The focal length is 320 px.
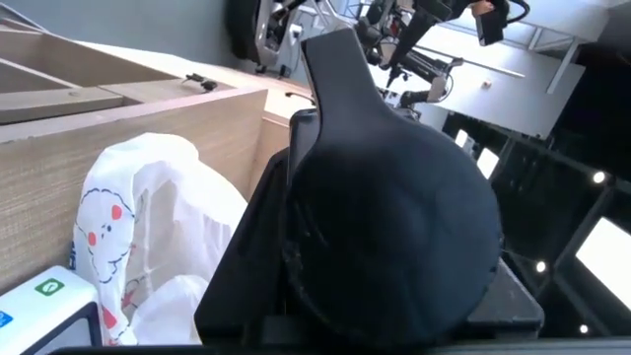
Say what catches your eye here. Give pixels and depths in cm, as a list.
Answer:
- bag (147,227): 43.5 cm
- scanner (39,306): 28.5 cm

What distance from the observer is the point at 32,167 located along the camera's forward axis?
277 millimetres

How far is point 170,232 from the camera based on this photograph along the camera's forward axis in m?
0.438

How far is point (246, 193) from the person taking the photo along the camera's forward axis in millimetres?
838

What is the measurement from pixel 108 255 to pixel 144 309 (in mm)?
188

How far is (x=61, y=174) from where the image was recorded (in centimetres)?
30.6

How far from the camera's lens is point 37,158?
278 millimetres

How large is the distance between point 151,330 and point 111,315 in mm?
139

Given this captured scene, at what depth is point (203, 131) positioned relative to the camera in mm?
527

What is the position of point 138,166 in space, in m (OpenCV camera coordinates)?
(-0.175, -0.009, 0.319)

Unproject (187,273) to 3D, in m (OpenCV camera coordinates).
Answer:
(-0.191, 0.147, 0.482)

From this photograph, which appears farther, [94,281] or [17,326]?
[94,281]

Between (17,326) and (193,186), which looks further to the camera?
(193,186)

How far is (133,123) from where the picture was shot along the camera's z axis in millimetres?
365

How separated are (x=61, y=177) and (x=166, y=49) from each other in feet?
4.386

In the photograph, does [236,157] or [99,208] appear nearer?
[99,208]

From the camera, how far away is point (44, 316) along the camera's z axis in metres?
0.280

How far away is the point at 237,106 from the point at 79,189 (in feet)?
1.086
